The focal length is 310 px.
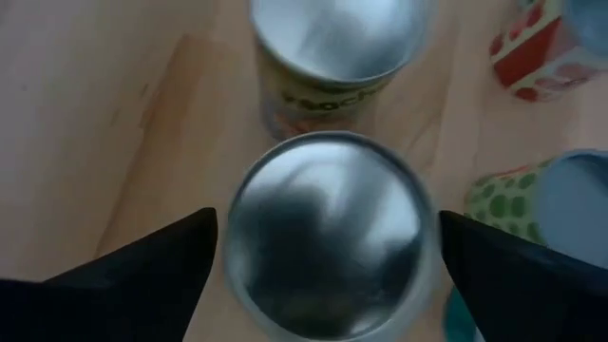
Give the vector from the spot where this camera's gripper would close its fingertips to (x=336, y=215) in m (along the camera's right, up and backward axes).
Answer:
(-0.001, 0.006, 0.014)

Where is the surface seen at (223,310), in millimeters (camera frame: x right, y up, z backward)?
(-47, -78, -176)

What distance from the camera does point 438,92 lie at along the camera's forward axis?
0.698 feet

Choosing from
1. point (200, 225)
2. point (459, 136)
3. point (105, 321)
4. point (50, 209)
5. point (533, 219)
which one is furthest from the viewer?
point (459, 136)

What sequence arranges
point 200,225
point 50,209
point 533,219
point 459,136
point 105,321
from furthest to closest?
point 459,136
point 50,209
point 533,219
point 200,225
point 105,321

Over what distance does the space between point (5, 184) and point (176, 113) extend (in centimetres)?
10.4

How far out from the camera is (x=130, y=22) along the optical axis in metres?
0.202

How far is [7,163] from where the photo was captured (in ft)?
0.588

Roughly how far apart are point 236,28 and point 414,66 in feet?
0.414

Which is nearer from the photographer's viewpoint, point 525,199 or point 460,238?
point 460,238

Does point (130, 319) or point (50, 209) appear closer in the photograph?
point (130, 319)

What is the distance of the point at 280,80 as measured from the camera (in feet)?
0.391

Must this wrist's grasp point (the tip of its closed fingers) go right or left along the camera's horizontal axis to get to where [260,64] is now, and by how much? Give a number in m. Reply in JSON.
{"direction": "left", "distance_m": 0.029}

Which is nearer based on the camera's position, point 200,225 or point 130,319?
point 130,319

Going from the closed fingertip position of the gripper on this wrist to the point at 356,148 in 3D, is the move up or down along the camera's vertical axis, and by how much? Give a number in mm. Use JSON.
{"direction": "up", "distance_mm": 27}

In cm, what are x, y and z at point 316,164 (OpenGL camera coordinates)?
(0.3, 0.3, -9.6)

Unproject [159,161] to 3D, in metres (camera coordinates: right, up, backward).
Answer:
(-0.090, 0.008, -0.188)

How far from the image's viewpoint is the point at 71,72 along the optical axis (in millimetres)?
192

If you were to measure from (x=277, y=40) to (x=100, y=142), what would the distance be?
0.143 metres

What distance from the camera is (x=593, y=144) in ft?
0.710

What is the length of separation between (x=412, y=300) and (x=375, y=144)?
5.0cm

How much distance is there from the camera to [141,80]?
19.6 centimetres

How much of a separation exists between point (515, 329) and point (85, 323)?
92 millimetres

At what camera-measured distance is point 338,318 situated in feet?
0.298

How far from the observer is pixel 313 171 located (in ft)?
0.316

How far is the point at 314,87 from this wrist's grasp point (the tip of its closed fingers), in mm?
51

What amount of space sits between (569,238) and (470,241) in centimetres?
10.1
